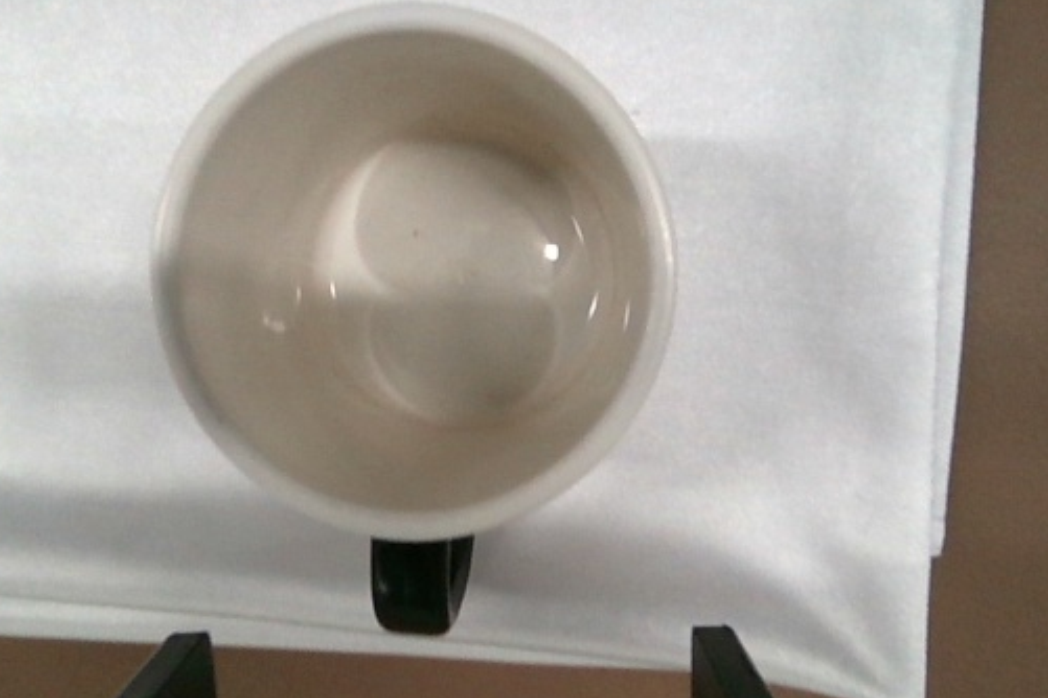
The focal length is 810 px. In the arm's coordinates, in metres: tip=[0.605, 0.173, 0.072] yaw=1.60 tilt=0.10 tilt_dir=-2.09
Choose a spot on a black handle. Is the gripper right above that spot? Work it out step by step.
Black handle: pixel (417, 582)
Spot straight below the gripper: (474, 580)
Offset right in the picture ~ -0.011 m
Offset up in the picture ~ 0.006 m
Picture right, in the arm's axes = (cos(yaw), sin(yaw)) = (cos(1.60), sin(1.60)) = (-0.029, 1.000)
Picture up, in the arm's axes = (-sin(yaw), cos(yaw)) = (-1.000, -0.029)
Move = offset right * picture right + offset up * picture up = -0.011 * (-0.029, 1.000) + 0.006 * (-1.000, -0.029) = (-0.006, -0.011) m
New position = tip + move = (0.605, 0.173) + (-0.006, -0.011) = (0.599, 0.162) m
Length of the move = sqrt((-0.006)**2 + (-0.011)**2) = 0.013 m
Lined up (within 0.02 m)? 0.013 < 0.02, so yes
